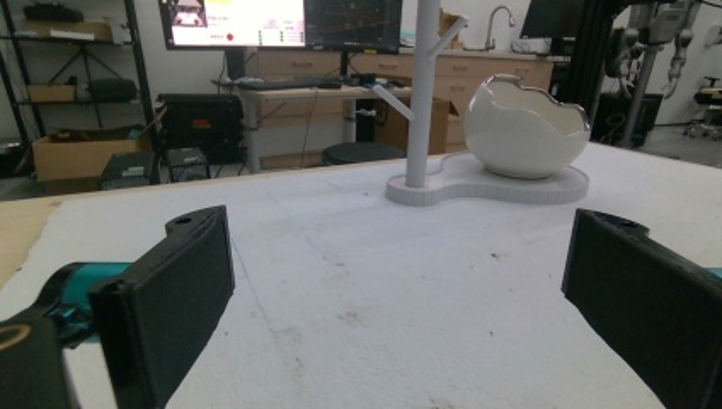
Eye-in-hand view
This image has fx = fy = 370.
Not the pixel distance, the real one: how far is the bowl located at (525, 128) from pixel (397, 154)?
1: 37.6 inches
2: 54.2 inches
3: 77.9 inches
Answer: 1
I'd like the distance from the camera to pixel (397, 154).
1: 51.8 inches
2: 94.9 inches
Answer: 1
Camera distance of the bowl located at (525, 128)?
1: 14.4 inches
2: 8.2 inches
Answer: 1
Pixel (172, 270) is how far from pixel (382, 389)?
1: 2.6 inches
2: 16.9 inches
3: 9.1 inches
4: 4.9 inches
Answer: 4
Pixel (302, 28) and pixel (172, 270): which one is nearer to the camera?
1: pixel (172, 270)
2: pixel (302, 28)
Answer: 1
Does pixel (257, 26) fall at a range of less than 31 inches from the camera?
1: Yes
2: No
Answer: 2
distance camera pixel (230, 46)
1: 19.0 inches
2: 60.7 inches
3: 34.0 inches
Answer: 2
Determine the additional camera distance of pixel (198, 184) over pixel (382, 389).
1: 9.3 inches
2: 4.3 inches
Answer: 1
